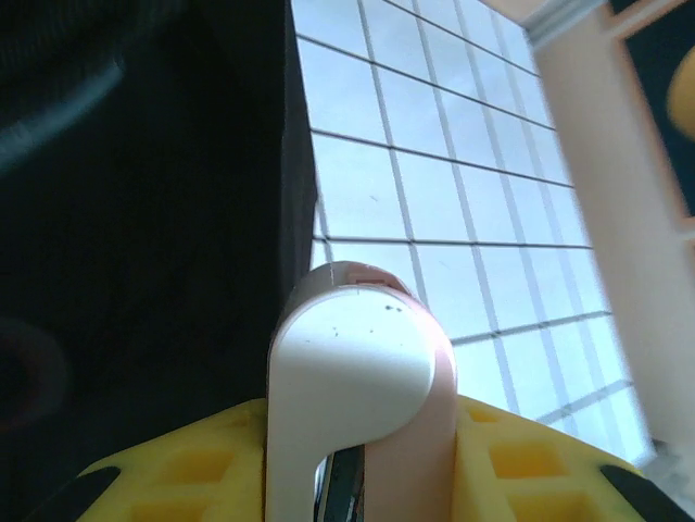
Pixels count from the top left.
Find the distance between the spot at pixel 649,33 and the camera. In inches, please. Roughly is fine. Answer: Its depth is about 26 inches.
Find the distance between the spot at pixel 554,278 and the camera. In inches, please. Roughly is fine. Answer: Its depth is about 22 inches.
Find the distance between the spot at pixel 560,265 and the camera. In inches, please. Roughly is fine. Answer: Its depth is about 23 inches.
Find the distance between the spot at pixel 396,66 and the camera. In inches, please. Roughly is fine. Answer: Its depth is about 19 inches.
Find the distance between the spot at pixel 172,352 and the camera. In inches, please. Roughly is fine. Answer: Its depth is about 10 inches.
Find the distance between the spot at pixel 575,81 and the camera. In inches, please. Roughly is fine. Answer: Its depth is about 29 inches.
